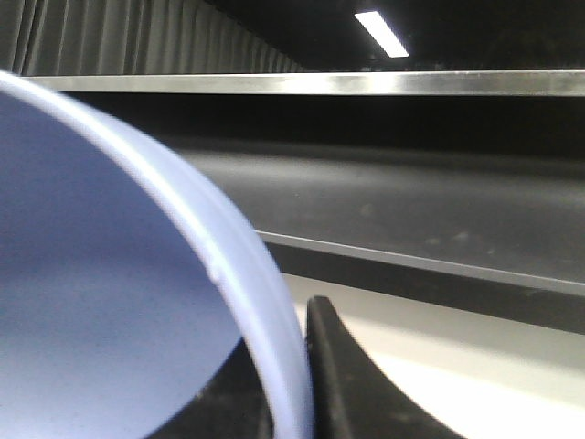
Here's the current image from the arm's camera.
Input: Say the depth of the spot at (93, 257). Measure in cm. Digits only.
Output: 15.6
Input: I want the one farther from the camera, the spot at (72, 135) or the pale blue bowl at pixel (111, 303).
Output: pale blue bowl at pixel (111, 303)
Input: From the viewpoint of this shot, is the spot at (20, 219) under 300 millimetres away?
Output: yes
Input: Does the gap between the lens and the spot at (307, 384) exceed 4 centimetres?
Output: yes
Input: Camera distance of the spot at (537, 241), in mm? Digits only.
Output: 291
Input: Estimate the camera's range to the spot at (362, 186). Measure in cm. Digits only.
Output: 35.4
